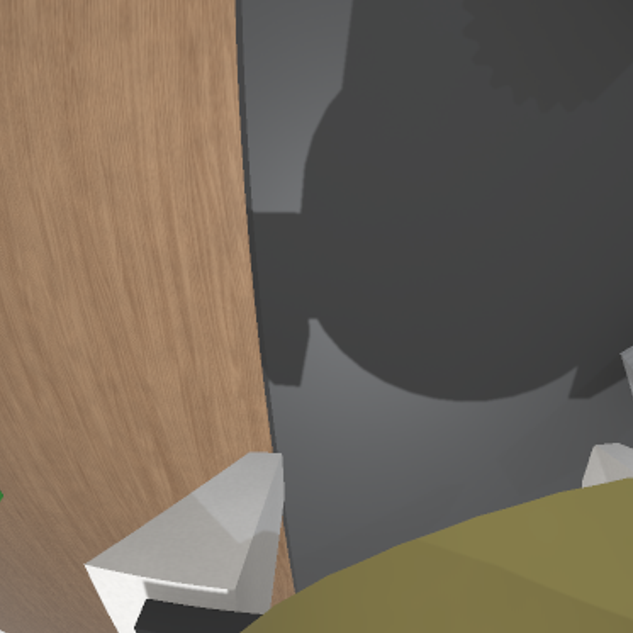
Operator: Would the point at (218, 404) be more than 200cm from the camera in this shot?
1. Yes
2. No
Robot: 2.
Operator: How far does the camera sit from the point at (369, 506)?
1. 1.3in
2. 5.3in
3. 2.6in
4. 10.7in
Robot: 2.
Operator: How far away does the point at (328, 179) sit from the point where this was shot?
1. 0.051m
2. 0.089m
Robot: 2.
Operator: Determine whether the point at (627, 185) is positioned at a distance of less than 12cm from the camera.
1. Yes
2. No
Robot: 1.
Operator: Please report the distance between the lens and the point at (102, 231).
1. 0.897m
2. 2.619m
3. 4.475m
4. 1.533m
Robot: 1.
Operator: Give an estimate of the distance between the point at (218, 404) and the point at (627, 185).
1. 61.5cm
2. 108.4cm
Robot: 2.
